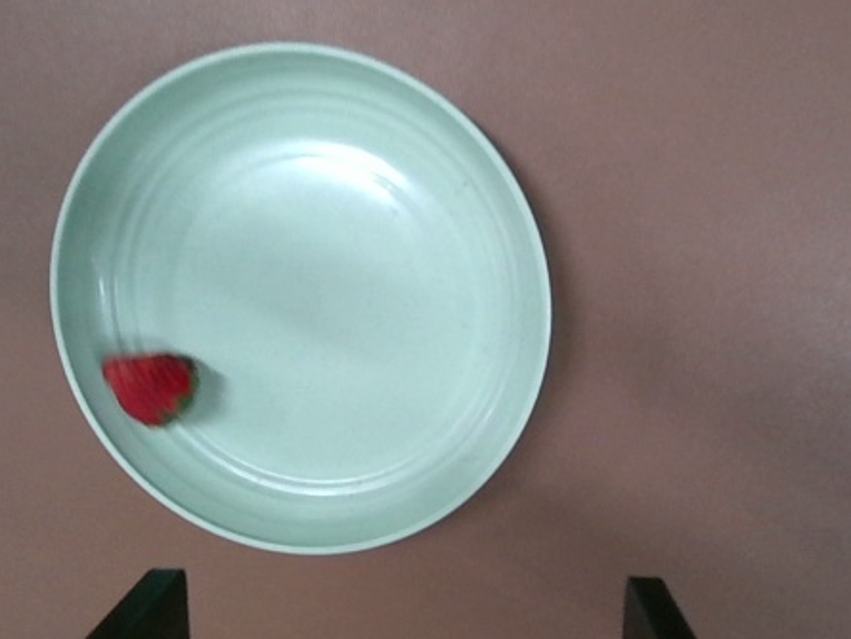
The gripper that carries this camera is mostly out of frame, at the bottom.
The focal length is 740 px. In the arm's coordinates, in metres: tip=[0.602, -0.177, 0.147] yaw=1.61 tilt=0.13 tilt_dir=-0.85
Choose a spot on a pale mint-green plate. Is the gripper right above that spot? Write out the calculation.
Pale mint-green plate: pixel (287, 219)
Spot straight below the gripper: (461, 435)
Gap right in the image: about -0.071 m
Gap up in the image: about 0.087 m
Image right, in the arm's axes = (cos(yaw), sin(yaw)) = (cos(1.61), sin(1.61)) = (-0.039, 0.999)
Image up, in the arm's axes = (-sin(yaw), cos(yaw)) = (-0.999, -0.039)
Move = gap right * image right + gap up * image up = -0.071 * (-0.039, 0.999) + 0.087 * (-0.999, -0.039) = (-0.084, -0.074) m
Goal = tip + move = (0.602, -0.177) + (-0.084, -0.074) = (0.518, -0.251) m
Length of the move = sqrt((-0.084)^2 + (-0.074)^2) = 0.112 m
Lined up (within 0.02 m)? 0.112 >= 0.02, so no
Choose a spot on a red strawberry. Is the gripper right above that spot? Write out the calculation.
Red strawberry: pixel (152, 385)
Spot straight below the gripper: (461, 435)
Gap right in the image: about -0.125 m
Gap up in the image: about 0.021 m
Image right, in the arm's axes = (cos(yaw), sin(yaw)) = (cos(1.61), sin(1.61)) = (-0.039, 0.999)
Image up, in the arm's axes = (-sin(yaw), cos(yaw)) = (-0.999, -0.039)
Move = gap right * image right + gap up * image up = -0.125 * (-0.039, 0.999) + 0.021 * (-0.999, -0.039) = (-0.016, -0.126) m
Goal = tip + move = (0.602, -0.177) + (-0.016, -0.126) = (0.586, -0.303) m
Length of the move = sqrt((-0.016)^2 + (-0.126)^2) = 0.127 m
Lined up (within 0.02 m)? 0.127 >= 0.02, so no
